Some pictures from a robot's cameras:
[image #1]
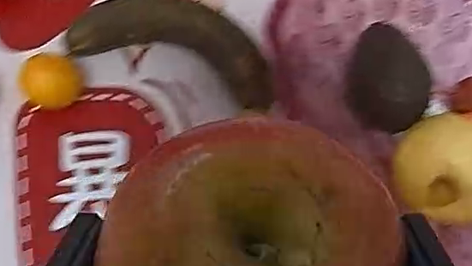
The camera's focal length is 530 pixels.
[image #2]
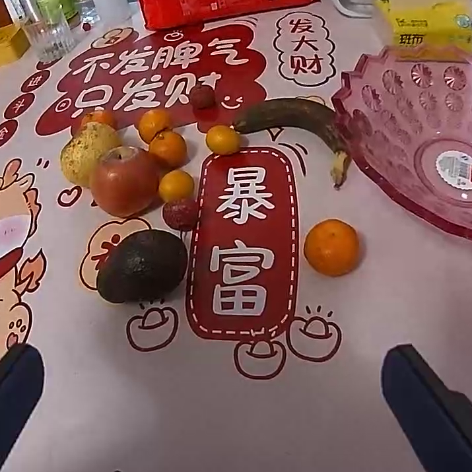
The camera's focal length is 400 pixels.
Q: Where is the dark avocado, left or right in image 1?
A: right
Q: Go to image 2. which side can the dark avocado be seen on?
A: left
